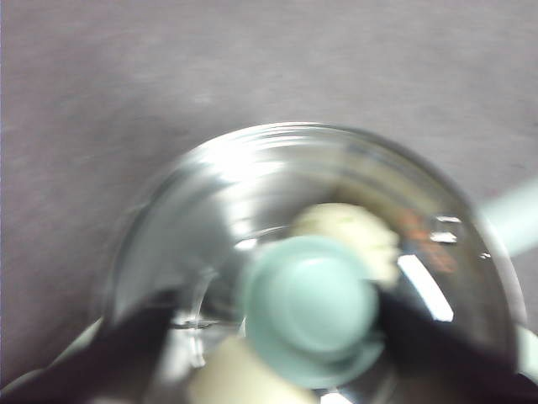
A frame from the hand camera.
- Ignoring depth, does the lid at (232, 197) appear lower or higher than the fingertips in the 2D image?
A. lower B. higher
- B. higher
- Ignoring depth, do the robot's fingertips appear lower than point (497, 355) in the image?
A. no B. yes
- A. no
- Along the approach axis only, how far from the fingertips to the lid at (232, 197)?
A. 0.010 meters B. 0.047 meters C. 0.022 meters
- B. 0.047 meters
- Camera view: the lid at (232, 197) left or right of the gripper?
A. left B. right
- A. left
